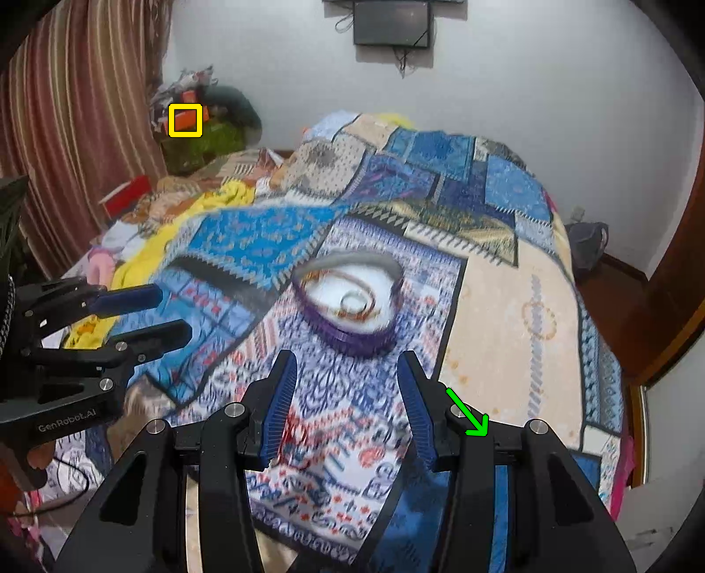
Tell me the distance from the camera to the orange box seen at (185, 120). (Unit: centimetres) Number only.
114.9

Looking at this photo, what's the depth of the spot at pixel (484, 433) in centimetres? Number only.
6.3

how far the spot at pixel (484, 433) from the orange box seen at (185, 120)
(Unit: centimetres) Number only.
177.8

